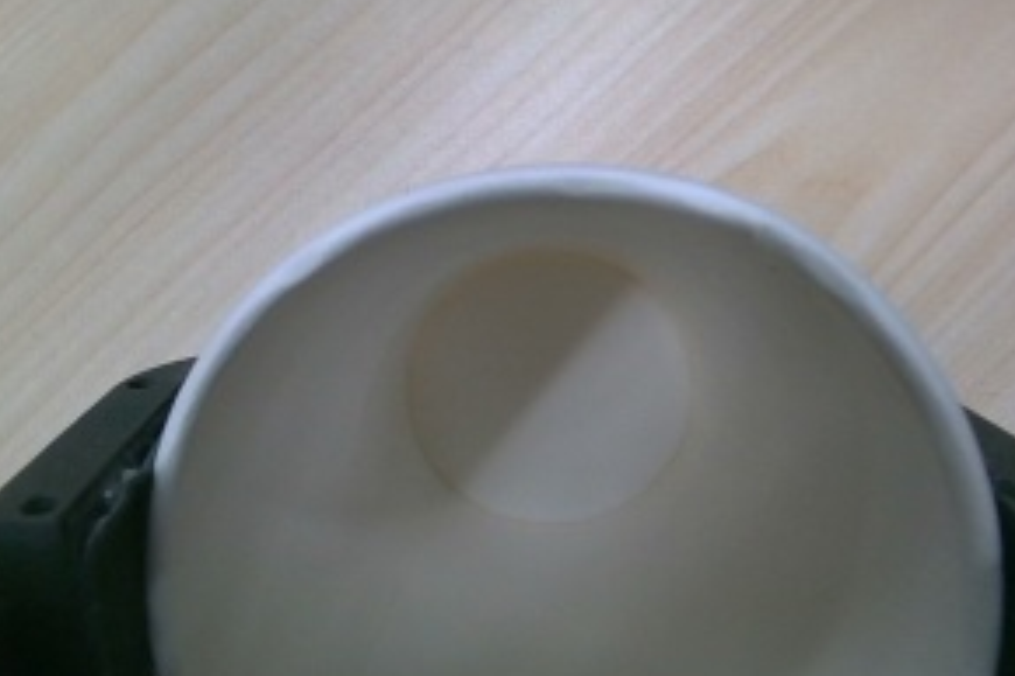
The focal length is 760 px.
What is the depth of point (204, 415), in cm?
7.7
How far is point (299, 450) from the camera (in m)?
0.10
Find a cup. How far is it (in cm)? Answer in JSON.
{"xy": [575, 516], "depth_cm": 15.5}
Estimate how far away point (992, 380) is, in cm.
15.6
